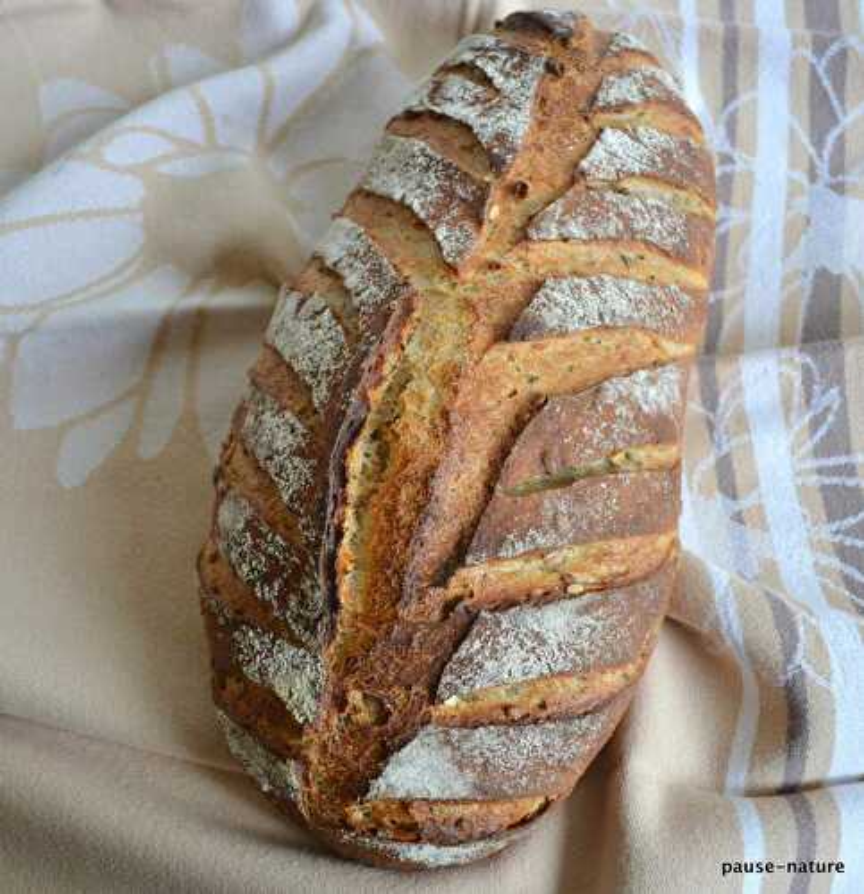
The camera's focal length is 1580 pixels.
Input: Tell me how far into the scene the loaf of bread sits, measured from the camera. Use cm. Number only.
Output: 47.7
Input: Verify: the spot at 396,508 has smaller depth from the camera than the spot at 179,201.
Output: Yes
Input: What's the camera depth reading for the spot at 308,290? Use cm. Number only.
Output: 52.7
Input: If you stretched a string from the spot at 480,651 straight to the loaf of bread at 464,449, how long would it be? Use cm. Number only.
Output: 6.1
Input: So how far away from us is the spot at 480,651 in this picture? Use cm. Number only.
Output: 47.5
